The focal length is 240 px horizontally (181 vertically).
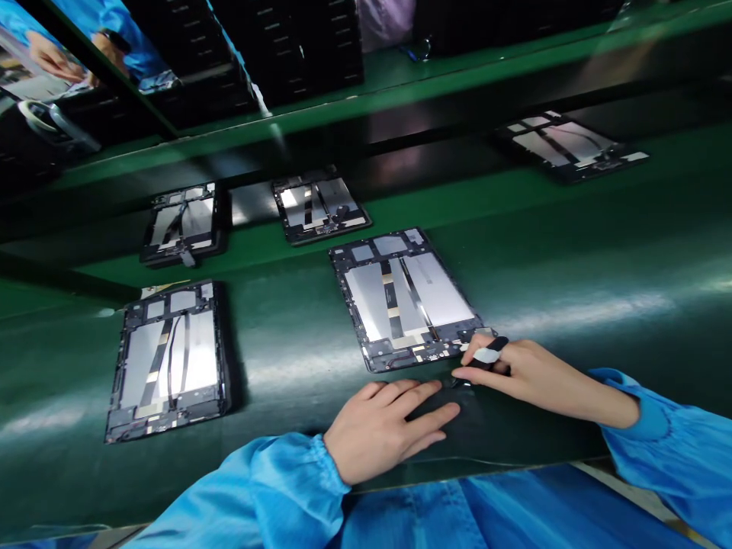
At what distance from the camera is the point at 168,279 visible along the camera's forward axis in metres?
0.431

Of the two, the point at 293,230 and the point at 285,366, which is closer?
the point at 285,366

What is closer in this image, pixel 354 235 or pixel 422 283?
pixel 422 283

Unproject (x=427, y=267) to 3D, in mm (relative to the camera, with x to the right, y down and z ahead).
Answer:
(86, -13, 349)

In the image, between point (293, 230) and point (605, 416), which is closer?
point (605, 416)

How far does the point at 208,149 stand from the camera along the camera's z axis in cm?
68.7

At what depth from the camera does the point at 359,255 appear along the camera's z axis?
1.221ft

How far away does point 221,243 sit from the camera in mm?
441

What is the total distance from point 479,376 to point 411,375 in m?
0.083

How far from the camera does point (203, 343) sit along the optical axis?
1.069 feet

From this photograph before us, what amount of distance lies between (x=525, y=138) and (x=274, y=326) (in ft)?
2.138

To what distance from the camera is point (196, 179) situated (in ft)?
2.339

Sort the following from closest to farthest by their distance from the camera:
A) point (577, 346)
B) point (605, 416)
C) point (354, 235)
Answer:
point (605, 416) < point (577, 346) < point (354, 235)

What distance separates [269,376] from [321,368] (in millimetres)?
73

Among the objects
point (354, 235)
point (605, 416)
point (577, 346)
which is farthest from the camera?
point (354, 235)

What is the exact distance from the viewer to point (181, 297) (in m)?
0.367

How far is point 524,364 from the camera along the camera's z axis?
0.228 meters

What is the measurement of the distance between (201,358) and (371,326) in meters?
0.238

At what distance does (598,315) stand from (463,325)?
0.561 feet

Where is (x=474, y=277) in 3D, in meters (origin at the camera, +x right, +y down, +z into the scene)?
(0.154, 0.006, 0.357)

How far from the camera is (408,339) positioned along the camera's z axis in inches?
11.72

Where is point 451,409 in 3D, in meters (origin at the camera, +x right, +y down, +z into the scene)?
(0.092, 0.194, 0.267)

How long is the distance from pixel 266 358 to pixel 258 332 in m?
0.051
